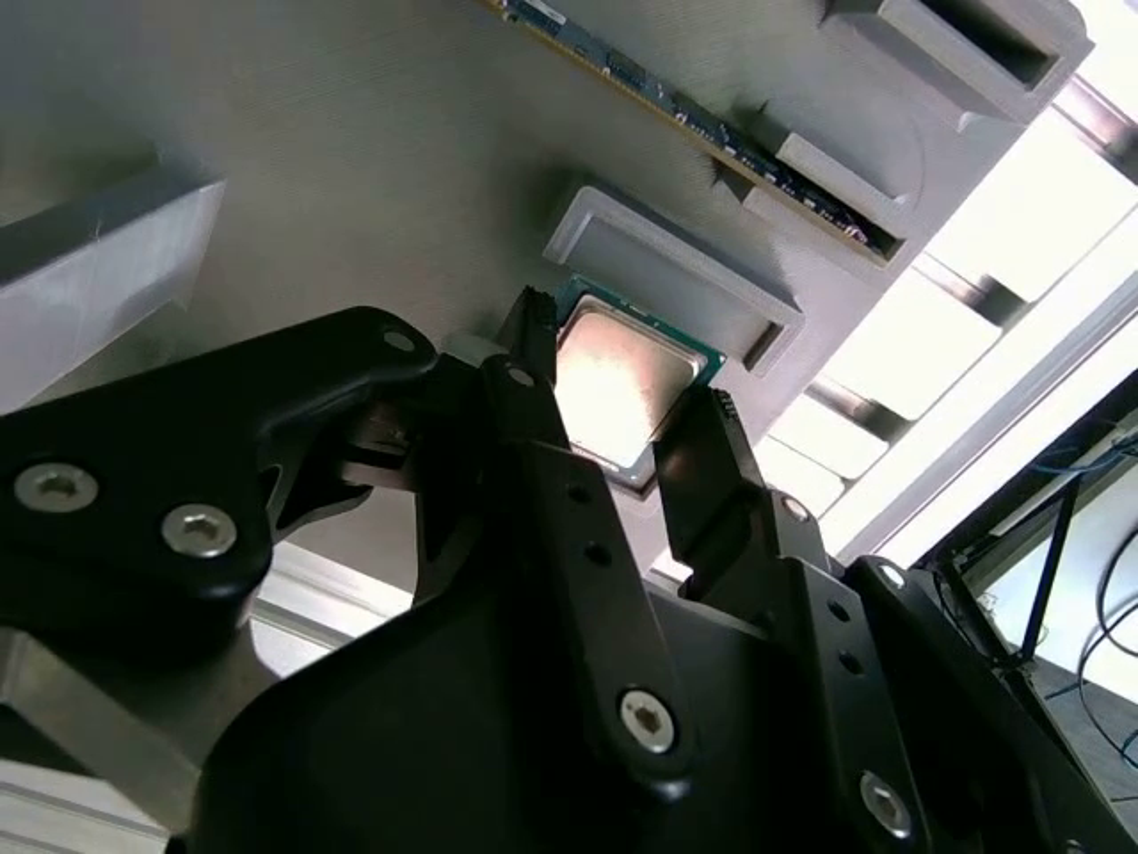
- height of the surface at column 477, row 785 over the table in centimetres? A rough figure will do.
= 12
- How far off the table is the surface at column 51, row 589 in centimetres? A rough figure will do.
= 11
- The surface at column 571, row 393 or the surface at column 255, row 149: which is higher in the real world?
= surface at column 571, row 393
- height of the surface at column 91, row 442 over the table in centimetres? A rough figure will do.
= 10
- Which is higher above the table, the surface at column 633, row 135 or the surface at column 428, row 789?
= surface at column 428, row 789
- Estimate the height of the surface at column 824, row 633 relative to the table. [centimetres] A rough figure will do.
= 9
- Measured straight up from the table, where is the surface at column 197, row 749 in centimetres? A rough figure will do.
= 12
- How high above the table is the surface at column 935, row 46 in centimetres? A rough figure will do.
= 2
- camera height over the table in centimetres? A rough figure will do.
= 16
